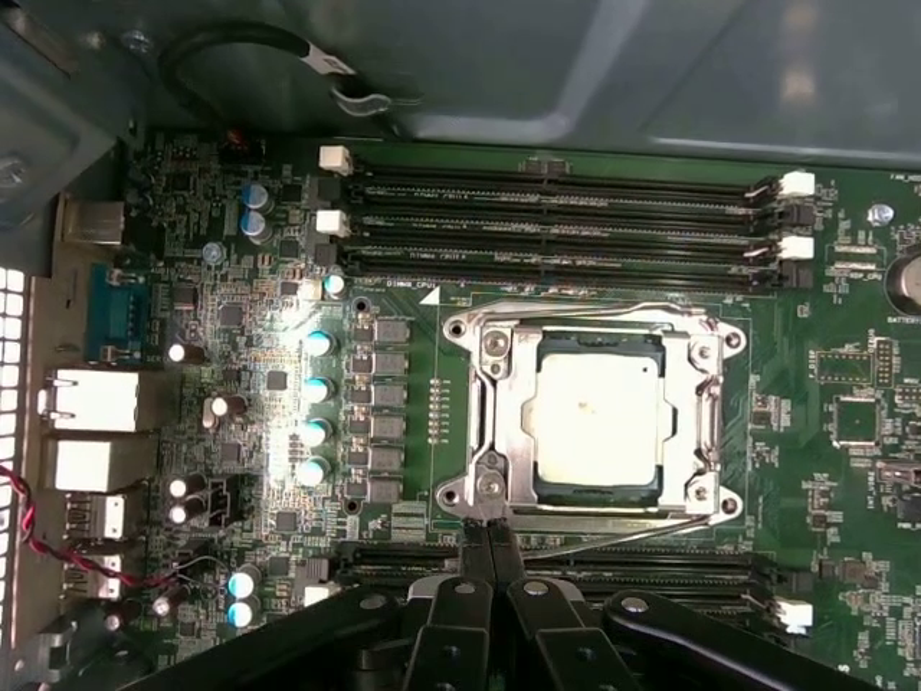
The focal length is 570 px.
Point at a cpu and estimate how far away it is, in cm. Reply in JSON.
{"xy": [602, 422], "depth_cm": 18.7}
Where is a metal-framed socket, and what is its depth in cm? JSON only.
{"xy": [705, 418], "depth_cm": 19.0}
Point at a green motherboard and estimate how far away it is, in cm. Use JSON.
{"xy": [849, 346], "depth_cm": 19.9}
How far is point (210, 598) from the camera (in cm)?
18.9
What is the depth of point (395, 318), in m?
0.188
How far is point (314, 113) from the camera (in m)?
0.182
